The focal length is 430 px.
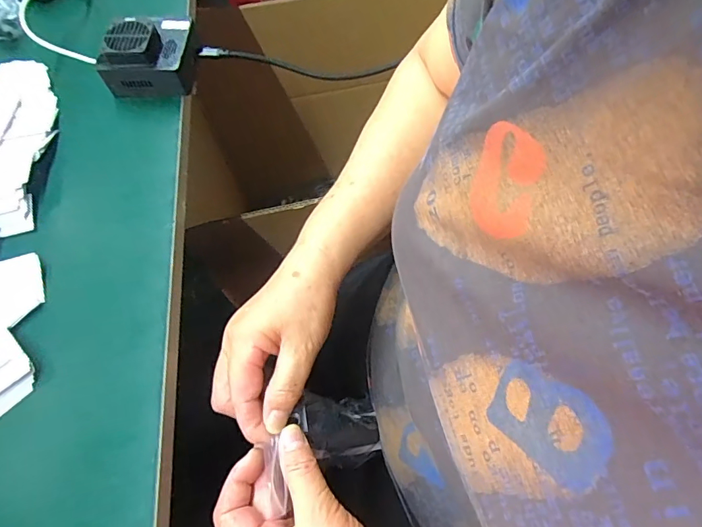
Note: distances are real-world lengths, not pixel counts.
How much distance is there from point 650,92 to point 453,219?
88 millimetres

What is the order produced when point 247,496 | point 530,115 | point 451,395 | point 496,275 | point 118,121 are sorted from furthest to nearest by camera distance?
point 118,121 → point 247,496 → point 451,395 → point 496,275 → point 530,115

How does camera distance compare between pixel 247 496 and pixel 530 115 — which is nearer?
pixel 530 115

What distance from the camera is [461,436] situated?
207 mm

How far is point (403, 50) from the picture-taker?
71.3cm

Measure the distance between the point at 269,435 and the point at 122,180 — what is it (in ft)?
0.827

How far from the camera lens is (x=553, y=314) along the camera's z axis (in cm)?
15.7

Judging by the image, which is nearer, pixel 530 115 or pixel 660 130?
pixel 660 130

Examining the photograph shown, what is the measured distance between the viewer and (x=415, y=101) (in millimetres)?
345

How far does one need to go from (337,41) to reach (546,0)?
1.957 ft

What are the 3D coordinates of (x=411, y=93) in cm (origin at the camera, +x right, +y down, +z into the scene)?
(5.1, -14.1, 35.1)

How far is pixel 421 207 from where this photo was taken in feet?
0.733

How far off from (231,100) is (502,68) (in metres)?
0.574

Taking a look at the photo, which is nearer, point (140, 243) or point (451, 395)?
point (451, 395)

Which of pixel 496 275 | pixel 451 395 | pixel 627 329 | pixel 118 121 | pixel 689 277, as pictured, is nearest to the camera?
pixel 689 277

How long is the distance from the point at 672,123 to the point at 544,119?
0.044 meters

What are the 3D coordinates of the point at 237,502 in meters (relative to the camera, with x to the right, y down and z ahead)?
(-0.075, 0.160, 0.289)

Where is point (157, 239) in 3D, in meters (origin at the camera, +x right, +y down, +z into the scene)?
(-0.155, -0.019, 0.347)

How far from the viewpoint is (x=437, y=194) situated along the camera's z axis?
211 millimetres

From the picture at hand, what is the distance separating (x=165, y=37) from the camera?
39.9 centimetres

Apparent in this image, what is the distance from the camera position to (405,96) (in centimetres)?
35.0

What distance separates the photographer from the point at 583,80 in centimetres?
14.8

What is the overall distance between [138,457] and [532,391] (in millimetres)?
249
